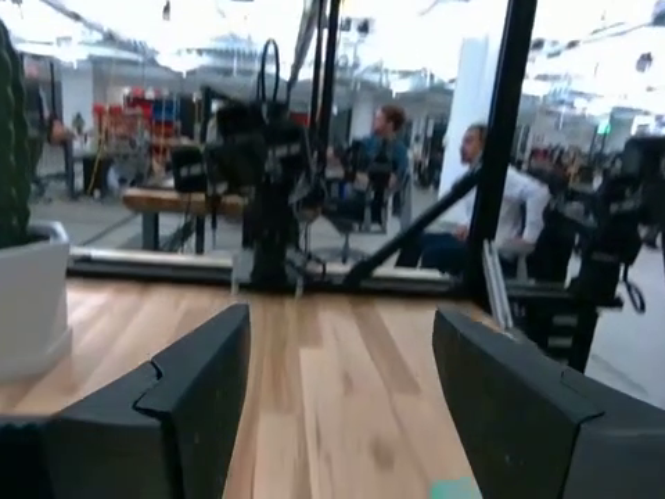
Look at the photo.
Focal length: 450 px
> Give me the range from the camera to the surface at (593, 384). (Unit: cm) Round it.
That's 7 centimetres.
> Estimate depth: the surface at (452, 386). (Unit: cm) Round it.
10 centimetres from the camera.
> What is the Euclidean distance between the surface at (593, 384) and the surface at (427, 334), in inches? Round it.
That's roughly 24 inches.
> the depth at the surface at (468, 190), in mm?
About 753 millimetres.
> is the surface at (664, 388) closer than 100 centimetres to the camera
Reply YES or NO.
NO
